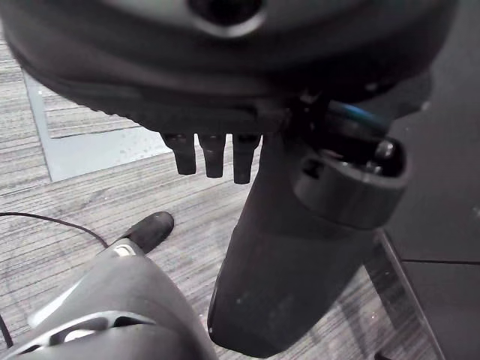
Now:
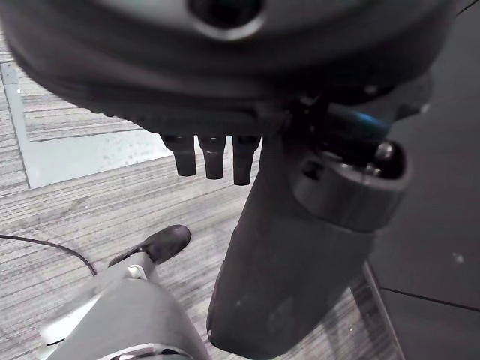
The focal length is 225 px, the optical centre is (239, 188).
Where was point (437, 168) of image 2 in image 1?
[416, 162]
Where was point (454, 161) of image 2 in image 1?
[431, 156]
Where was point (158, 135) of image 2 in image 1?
on the gripper
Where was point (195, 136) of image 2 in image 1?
on the gripper
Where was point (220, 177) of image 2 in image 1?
on the gripper
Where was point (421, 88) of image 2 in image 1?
on the gripper
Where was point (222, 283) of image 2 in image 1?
on the gripper
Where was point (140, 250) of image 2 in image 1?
on the gripper
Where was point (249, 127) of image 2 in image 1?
on the gripper
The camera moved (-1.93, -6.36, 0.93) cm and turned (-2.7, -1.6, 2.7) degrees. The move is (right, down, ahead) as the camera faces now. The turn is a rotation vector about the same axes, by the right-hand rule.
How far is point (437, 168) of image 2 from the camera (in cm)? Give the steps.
Same point in image 1: (416, 162)
Lens distortion: small
With the camera's turn undone = (416, 162) rotated by (2.7, 1.6, -2.7) degrees = (426, 142)
Disparity in y = 142 - 168 = -26 px
Pixels from centre = 142 - 188 = -46 px
Depth = (focal length * move down - pixels from centre * move ahead) / disparity = (225 * (-6.36) - (-46) * 0.93) / (-26) = (-1431 - (-42.78)) / (-26) = -1388.22 / (-26) = 53.4 cm
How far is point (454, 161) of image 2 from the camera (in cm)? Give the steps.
Same point in image 1: (431, 156)
Lens distortion: small
With the camera's turn undone = (431, 156) rotated by (2.7, 1.6, -2.7) degrees = (442, 135)
Disparity in y = 135 - 161 = -26 px
Pixels from centre = 135 - 188 = -53 px
Depth = (focal length * move down - pixels from centre * move ahead) / disparity = (225 * (-6.36) - (-53) * 0.93) / (-26) = (-1431 - (-49.29)) / (-26) = -1381.71 / (-26) = 53.1 cm
